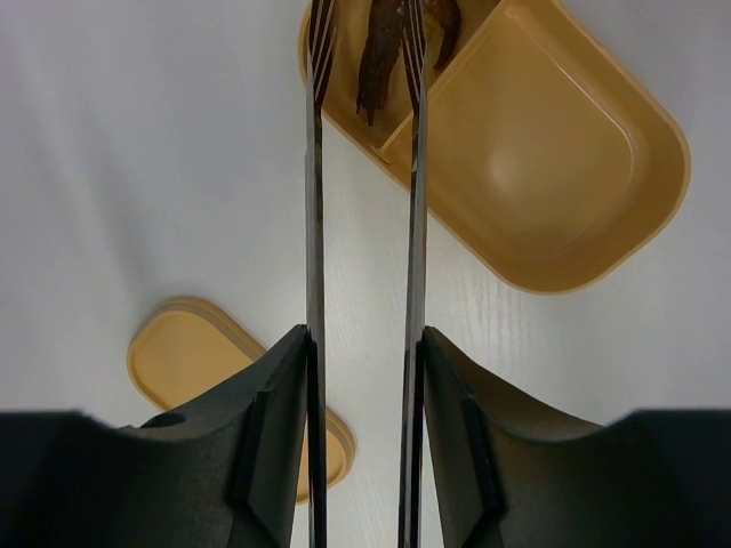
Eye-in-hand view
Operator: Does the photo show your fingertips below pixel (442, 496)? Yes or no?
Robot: no
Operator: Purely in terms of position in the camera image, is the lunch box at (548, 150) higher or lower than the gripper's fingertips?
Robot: higher
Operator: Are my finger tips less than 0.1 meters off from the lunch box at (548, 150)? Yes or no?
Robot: no
